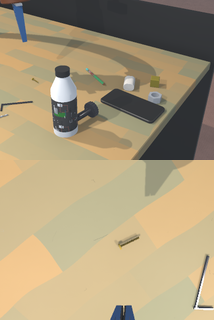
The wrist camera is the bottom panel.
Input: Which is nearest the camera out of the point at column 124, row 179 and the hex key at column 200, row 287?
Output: the point at column 124, row 179
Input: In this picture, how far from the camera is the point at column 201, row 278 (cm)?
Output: approx. 28.7 centimetres
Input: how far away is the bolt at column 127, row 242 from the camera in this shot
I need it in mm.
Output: approx. 265 millimetres
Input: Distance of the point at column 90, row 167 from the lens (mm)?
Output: approx. 242 millimetres
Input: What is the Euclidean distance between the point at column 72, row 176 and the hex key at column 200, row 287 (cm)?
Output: approx. 21.2 centimetres
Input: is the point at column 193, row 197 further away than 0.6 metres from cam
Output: nope
